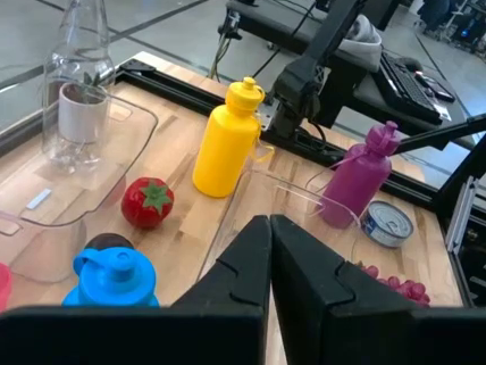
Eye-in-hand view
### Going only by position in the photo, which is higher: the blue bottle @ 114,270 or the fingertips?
the fingertips

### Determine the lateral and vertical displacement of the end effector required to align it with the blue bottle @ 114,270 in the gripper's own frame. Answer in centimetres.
8.4 to the left / 8.0 down

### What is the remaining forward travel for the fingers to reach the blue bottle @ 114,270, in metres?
0.089

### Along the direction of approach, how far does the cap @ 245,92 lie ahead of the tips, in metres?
0.409

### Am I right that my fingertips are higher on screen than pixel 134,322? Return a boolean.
true

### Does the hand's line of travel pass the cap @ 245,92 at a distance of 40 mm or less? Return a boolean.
true

